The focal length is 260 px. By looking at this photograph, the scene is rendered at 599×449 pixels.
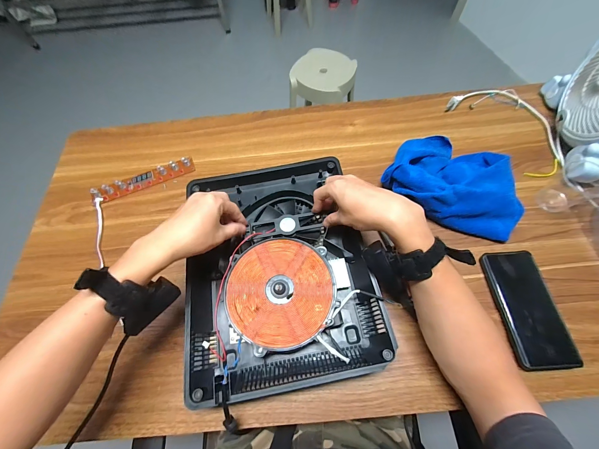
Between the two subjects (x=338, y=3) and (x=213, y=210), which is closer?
(x=213, y=210)

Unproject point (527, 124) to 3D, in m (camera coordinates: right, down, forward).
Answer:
(0.496, -0.219, 0.576)

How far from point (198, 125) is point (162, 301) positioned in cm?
41.9

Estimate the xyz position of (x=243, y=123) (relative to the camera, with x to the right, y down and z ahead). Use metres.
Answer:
(-0.128, -0.230, 0.602)

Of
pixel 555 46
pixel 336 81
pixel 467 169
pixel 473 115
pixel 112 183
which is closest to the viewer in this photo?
pixel 467 169

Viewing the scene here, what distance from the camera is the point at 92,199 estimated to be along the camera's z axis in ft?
1.711

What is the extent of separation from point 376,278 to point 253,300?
0.580 feet

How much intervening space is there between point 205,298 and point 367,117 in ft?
1.632

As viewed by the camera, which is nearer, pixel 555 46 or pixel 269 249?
pixel 269 249

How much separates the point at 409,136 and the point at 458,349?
16.64 inches

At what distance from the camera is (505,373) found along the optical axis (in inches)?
11.46

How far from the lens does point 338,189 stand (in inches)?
14.07

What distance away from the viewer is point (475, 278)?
0.424 metres

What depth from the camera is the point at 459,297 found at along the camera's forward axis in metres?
0.309

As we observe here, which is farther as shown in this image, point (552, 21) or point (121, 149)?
point (552, 21)

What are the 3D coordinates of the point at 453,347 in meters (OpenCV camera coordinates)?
(0.182, 0.146, 0.313)

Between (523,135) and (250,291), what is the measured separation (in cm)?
64.7

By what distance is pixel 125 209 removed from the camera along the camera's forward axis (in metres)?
0.516

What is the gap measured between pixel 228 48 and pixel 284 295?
237.2 cm

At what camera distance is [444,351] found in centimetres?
32.2

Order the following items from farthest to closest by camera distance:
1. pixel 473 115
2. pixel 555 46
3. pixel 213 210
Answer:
pixel 555 46, pixel 473 115, pixel 213 210

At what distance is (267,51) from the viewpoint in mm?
2046

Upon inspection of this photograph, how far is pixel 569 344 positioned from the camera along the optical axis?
0.364 meters
